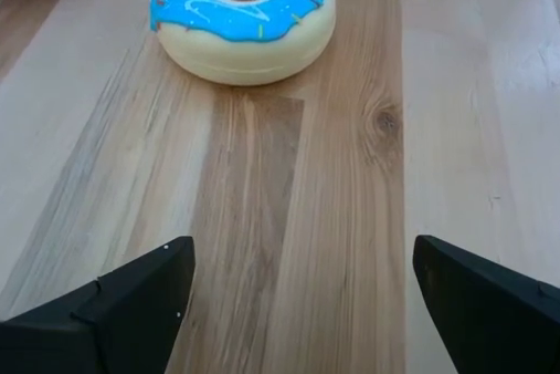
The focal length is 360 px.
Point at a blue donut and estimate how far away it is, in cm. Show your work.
Pixel: (257, 20)
Opposite edges: (151, 15), (305, 15)
Apparent size = 305 - 151 = 154 px
Real size: about 6.1 cm
Depth = focal length * real size / apparent size = 360 * 6.1 / 154 = 14.3 cm
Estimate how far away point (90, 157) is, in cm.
13.6
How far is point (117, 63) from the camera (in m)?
0.16
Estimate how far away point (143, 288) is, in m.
0.07
